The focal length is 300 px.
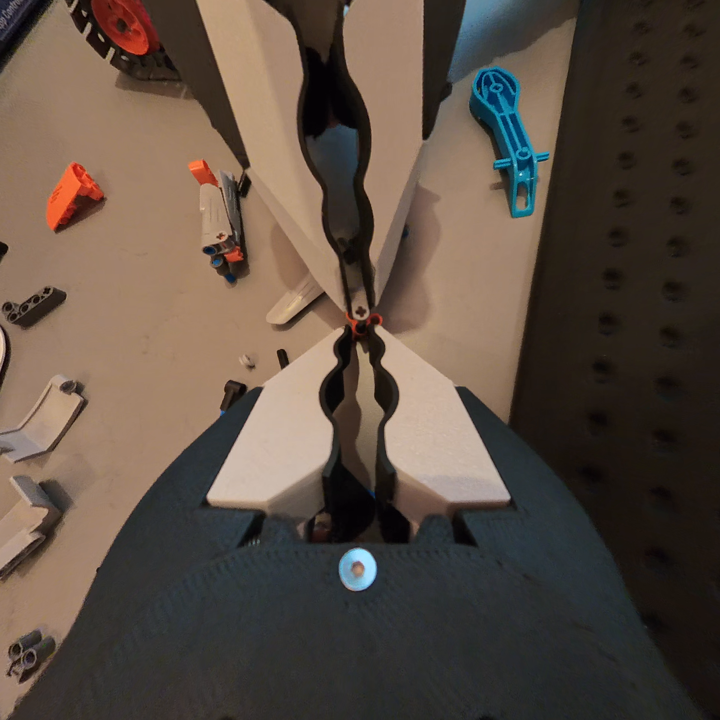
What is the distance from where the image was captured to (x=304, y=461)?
0.071 metres

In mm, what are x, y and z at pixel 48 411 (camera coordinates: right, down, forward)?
(-171, 28, 166)

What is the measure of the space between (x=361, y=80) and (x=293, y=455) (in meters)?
0.114

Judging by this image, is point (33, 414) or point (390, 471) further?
point (33, 414)

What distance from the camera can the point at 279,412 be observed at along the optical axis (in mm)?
85

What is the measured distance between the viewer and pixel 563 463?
120mm

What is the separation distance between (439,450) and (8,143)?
35.7cm

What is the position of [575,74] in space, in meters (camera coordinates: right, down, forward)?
(0.123, -0.163, 0.173)

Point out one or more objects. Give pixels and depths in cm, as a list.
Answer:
- grey counter (136, 331): 17.4 cm
- orange wedge block (72, 195): 18.4 cm
- orange hub (124, 35): 20.5 cm
- black studded mat (631, 311): 12.9 cm

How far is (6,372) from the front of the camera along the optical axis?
17.6cm

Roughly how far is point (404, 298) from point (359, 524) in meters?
0.114

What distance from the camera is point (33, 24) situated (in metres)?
0.245

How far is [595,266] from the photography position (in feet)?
0.446

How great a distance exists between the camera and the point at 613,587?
0.051 meters

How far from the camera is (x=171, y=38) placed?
0.277ft

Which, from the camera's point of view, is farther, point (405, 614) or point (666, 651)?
point (666, 651)

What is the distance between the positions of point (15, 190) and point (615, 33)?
0.383 metres
